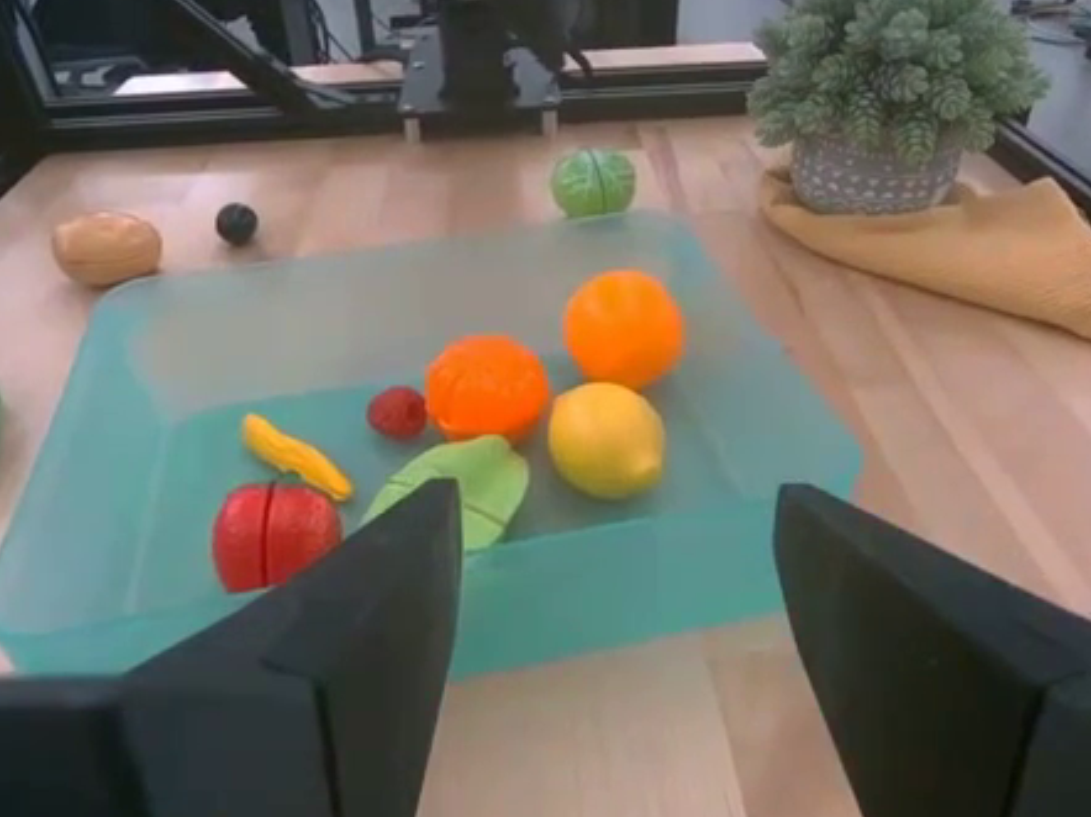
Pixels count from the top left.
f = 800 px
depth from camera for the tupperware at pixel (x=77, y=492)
about 26.2 cm
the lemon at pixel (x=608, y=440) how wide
about 4.3 cm
